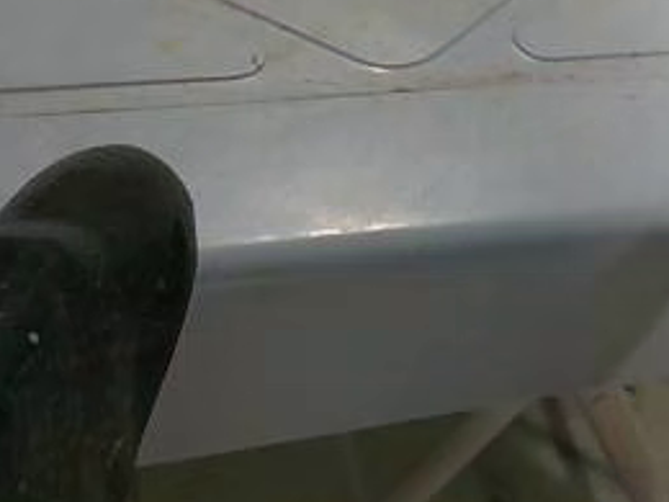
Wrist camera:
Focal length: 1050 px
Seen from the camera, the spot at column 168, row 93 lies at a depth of 13.8 cm.
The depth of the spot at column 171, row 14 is 14.8 cm.
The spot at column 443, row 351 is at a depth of 13.5 cm.
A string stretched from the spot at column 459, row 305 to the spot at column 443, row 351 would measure 0.8 cm.
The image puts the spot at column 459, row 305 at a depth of 13.1 cm.
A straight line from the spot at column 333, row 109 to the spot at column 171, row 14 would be 2.9 cm long.
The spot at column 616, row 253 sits 13.1 cm from the camera.
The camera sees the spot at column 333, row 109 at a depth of 13.8 cm.
